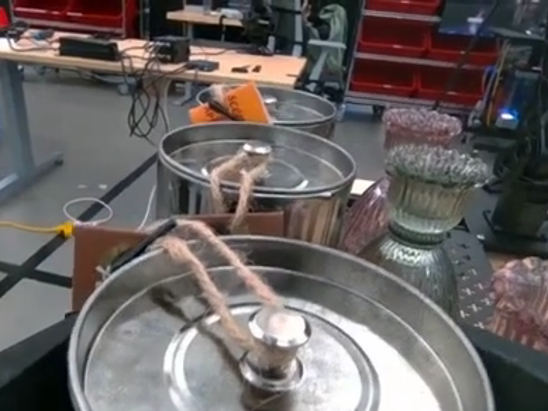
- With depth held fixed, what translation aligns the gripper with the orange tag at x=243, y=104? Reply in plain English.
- You'd go 0.0 centimeters to the left and 5.0 centimeters up.
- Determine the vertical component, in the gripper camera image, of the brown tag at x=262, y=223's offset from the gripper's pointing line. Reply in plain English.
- A correction of 1.6 centimeters up.
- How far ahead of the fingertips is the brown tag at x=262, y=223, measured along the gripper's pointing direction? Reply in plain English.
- Estimated 4.5 centimeters.
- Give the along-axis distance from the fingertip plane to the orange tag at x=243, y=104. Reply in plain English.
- The orange tag at x=243, y=104 is 12.3 centimeters ahead.
